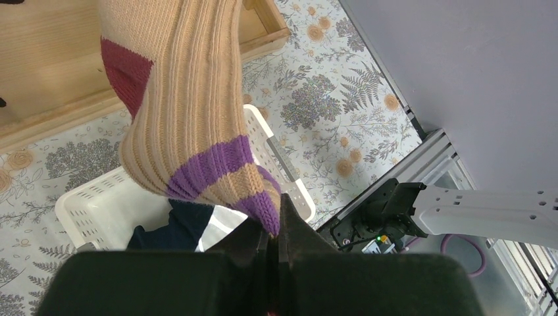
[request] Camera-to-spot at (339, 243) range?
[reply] The distance from the camera to the spot at (339, 243) comes out to 542mm.
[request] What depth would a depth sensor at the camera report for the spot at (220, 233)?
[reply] The photo places the spot at (220, 233) at a depth of 472mm.
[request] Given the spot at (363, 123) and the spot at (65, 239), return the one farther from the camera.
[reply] Comparing how far the spot at (363, 123) and the spot at (65, 239) are from the camera, the farther is the spot at (363, 123).
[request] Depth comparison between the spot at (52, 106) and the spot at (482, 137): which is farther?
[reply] Of the spot at (52, 106) and the spot at (482, 137), the one sitting further away is the spot at (482, 137).
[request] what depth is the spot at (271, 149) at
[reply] In camera coordinates, the spot at (271, 149) has a depth of 456mm.
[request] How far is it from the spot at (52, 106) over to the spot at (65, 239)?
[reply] The 3D distance between the spot at (52, 106) and the spot at (65, 239) comes to 196mm.
